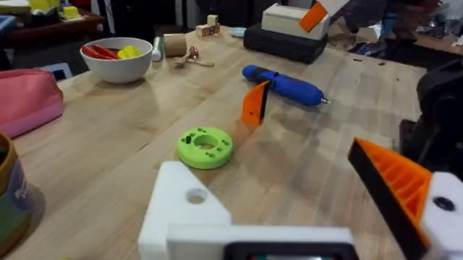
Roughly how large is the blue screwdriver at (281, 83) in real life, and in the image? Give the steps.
Real size ≈ 21.9 cm
Opposite edges: (243, 68), (330, 103)
Size in the image = √((330 - 243)² + (103 - 68)²) = 94 px
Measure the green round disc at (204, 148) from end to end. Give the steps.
Real size ≈ 8.4 cm
Opposite edges: (178, 148), (232, 148)
Size in the image = 232 - 178 = 54 px
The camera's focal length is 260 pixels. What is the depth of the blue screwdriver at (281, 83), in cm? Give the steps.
Distance = focal length · real size / size in the image = 260 · 21.9 / 94 = 60.6 cm
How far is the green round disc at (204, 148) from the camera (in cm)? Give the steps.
Distance = focal length · real size / size in the image = 260 · 8.4 / 54 = 40.4 cm
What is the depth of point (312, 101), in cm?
54.9
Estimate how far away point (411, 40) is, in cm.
138.0
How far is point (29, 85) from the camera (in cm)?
44.7
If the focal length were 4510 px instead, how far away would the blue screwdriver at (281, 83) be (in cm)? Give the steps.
Distance = focal length · real size / size in the image = 4510 · 21.9 / 94 = 1050.7 cm
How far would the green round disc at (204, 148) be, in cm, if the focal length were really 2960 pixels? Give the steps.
Distance = focal length · real size / size in the image = 2960 · 8.4 / 54 = 460.4 cm
